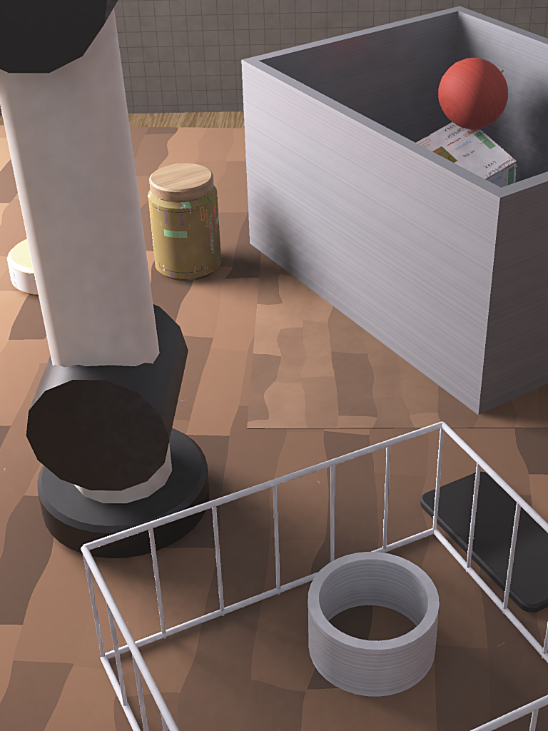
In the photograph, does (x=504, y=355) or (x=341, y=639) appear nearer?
(x=341, y=639)

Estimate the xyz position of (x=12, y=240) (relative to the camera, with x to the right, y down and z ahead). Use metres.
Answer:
(-0.312, -0.149, 1.312)

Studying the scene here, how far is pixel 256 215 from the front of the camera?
1.25 metres

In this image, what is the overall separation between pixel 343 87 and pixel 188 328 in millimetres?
335

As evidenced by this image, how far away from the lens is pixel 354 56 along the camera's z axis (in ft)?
4.02

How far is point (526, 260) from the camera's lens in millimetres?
940

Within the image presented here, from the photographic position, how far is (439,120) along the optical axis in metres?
1.34

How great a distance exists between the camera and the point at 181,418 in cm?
101.8

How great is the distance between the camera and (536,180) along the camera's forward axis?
2.973 feet

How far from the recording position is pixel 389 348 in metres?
1.10

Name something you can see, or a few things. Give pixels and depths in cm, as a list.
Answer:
- phone [495,536]: 86.9 cm

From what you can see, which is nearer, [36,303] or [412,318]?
[412,318]

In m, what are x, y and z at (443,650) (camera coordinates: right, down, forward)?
(0.121, 0.204, 0.787)

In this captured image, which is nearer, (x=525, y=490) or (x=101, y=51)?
(x=101, y=51)

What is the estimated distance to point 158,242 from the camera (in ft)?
3.94

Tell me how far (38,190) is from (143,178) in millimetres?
734

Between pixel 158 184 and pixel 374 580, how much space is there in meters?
0.54

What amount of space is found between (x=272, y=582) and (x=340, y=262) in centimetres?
39.9
